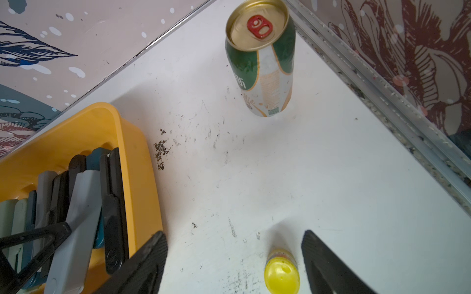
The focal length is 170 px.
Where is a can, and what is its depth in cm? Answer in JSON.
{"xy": [260, 32], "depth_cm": 13.8}
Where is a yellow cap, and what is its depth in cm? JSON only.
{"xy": [282, 275], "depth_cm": 15.7}
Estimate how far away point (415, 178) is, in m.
0.176
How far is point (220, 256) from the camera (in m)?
0.208
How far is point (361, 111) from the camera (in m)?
0.208
